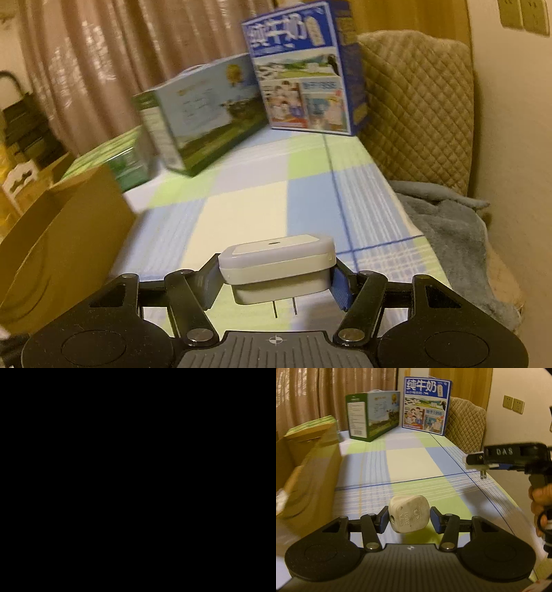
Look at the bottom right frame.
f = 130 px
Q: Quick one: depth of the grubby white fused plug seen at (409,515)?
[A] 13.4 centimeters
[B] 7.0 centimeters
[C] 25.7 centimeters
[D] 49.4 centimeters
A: A
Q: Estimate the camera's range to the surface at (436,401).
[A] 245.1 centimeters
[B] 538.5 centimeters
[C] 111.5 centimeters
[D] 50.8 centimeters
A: D
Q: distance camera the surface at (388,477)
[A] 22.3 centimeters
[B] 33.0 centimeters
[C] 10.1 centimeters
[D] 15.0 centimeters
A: B
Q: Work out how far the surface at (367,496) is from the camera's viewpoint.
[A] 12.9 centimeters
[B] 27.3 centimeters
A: B
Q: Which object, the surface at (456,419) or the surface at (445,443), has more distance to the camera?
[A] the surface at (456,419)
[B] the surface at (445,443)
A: A
